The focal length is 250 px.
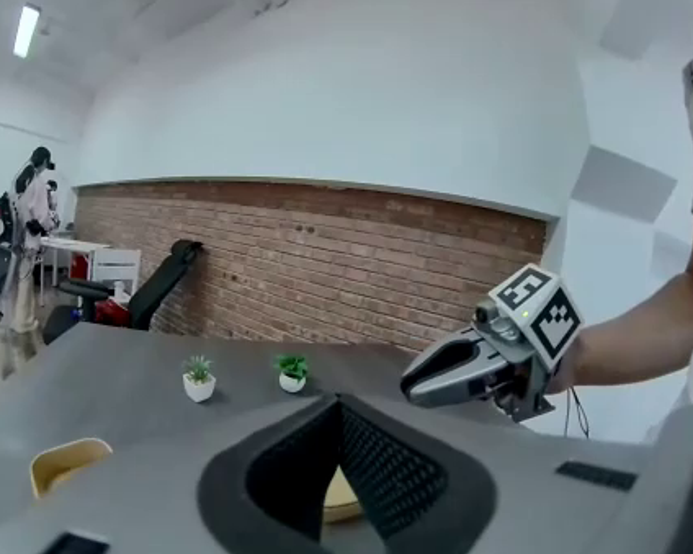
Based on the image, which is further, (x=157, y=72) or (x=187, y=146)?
(x=157, y=72)

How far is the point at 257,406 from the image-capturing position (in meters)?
0.480

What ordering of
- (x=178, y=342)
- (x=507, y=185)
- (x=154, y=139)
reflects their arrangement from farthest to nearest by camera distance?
(x=154, y=139)
(x=507, y=185)
(x=178, y=342)

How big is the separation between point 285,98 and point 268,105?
0.109 m

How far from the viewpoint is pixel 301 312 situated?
1.267 m

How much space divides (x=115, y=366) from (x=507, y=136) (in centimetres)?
147.5

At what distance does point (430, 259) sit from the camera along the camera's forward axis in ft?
3.490

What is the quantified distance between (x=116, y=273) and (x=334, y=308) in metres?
1.690

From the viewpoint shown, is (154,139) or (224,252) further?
(154,139)

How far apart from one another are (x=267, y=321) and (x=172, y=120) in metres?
1.765

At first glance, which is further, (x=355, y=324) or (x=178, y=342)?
(x=355, y=324)

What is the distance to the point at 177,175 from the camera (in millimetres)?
1434

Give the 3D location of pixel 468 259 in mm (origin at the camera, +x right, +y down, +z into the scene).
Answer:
(527, -76, 1012)

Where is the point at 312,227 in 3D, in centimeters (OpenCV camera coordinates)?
(-17.1, -25.3, 124.2)

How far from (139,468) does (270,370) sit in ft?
1.387

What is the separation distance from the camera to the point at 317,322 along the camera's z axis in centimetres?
124.0

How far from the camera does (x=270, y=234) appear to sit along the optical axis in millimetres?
1327

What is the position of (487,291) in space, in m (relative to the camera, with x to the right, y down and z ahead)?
(0.608, 0.064, 0.988)

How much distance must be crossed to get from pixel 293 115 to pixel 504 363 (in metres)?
1.364

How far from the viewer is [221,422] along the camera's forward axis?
1.308 ft

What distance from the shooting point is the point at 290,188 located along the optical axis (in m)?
1.283

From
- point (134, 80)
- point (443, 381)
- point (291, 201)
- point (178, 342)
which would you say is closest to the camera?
point (443, 381)

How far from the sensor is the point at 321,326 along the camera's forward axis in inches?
48.51
